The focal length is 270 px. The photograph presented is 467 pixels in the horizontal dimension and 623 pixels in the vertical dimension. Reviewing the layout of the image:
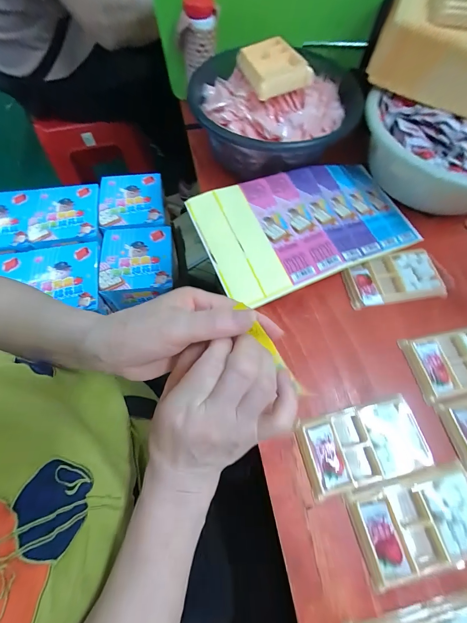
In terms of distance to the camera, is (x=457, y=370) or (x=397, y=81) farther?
(x=397, y=81)

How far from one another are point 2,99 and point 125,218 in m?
1.786

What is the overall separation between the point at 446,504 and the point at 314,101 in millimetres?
540

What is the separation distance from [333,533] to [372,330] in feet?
0.775

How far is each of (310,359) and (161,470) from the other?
0.217 m

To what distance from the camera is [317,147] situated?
1.265 feet

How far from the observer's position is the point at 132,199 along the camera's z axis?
63.8 cm

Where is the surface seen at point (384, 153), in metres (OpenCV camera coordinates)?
(0.225, -0.236, 0.402)

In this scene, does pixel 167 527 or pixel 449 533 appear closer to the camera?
pixel 167 527

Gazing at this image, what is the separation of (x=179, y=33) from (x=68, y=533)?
661 mm

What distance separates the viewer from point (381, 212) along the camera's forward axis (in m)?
0.430

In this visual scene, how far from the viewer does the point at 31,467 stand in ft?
0.627

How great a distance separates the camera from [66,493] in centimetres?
20.5

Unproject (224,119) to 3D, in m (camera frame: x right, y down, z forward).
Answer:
(-0.014, -0.295, 0.413)

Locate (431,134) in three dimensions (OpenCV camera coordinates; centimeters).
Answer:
(31.9, -28.6, 43.6)

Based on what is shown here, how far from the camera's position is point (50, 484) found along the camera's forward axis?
0.198 meters

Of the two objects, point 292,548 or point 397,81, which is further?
point 397,81

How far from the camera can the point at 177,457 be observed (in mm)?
196

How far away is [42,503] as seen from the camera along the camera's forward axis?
188mm

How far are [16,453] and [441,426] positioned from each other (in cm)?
41.2

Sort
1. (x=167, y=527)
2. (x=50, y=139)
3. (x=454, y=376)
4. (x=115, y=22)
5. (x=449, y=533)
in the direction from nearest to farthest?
(x=167, y=527) < (x=449, y=533) < (x=454, y=376) < (x=115, y=22) < (x=50, y=139)

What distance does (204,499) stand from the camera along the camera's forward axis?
21.2cm

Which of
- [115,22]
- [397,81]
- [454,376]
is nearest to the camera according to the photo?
[454,376]
